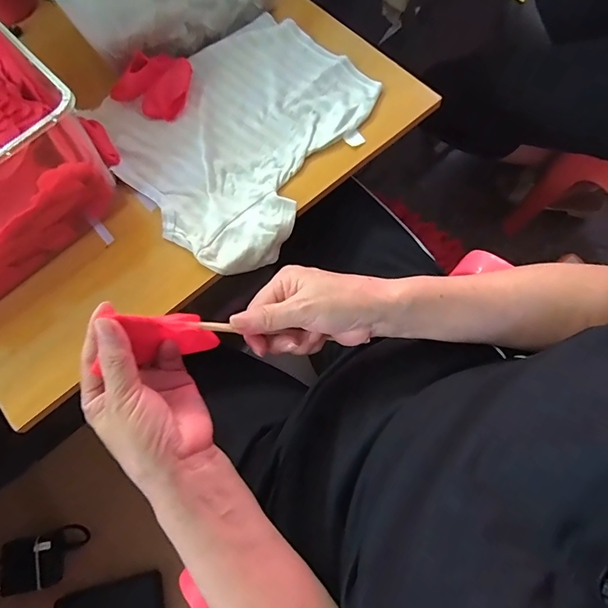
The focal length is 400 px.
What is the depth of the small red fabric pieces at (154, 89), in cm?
49.9
